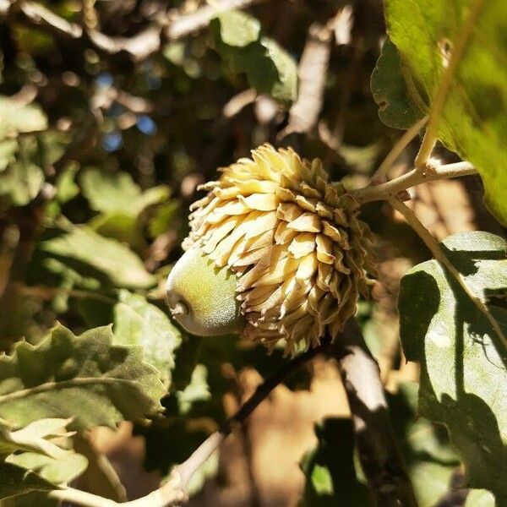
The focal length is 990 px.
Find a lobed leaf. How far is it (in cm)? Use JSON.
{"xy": [146, 331], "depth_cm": 26.5}
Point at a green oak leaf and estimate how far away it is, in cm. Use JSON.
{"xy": [100, 256], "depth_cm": 31.0}
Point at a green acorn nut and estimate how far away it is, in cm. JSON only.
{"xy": [204, 296], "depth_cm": 22.0}
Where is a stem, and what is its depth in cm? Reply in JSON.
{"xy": [198, 455], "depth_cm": 21.7}
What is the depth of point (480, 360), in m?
0.213
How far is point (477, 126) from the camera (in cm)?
17.8
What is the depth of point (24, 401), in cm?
22.4
